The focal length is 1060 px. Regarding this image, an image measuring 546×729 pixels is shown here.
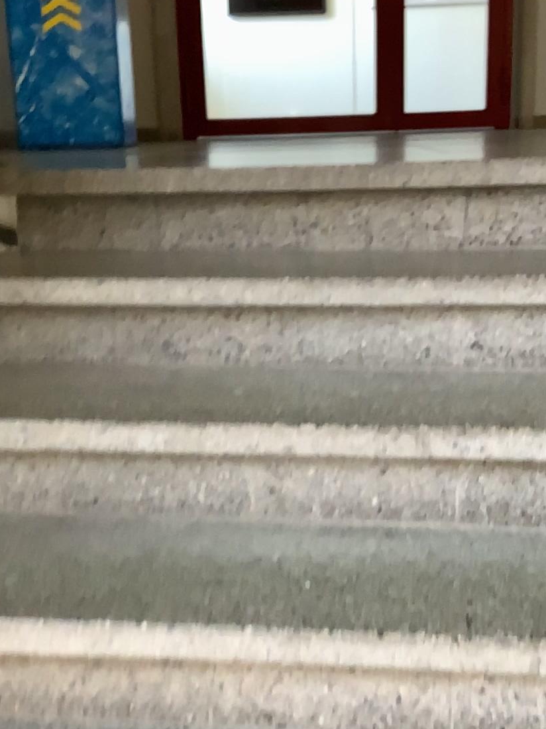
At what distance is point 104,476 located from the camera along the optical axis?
1618mm

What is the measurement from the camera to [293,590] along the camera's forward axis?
1.38 metres

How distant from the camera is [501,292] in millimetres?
1735

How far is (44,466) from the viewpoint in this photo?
5.38ft

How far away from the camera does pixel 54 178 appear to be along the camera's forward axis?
2.22 m

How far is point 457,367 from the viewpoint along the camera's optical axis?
5.66ft

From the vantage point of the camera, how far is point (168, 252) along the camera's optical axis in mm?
1958

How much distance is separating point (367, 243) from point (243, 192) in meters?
0.32

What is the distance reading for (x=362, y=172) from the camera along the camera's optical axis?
208 cm

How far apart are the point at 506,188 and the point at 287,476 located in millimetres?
774

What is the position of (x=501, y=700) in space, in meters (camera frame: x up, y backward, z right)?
(-0.41, -1.28, 0.28)

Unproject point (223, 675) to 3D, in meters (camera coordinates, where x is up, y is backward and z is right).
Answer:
(-0.39, -1.34, -0.06)

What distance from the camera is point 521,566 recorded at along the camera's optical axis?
1.41m

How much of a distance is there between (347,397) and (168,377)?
0.32m

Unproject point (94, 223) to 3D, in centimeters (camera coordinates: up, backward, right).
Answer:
(28, -212, -35)
